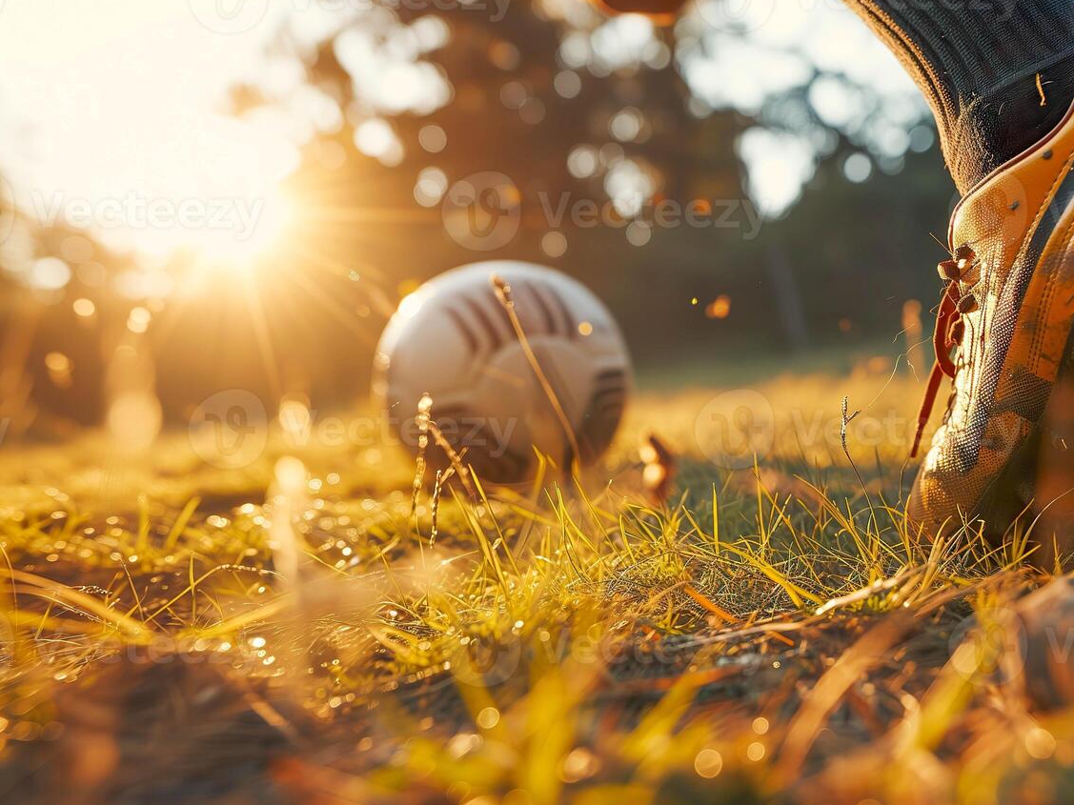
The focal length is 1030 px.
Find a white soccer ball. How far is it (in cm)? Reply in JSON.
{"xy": [500, 372], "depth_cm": 92.6}
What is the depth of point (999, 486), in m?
0.489
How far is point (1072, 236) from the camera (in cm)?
45.3
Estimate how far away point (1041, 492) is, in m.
0.485
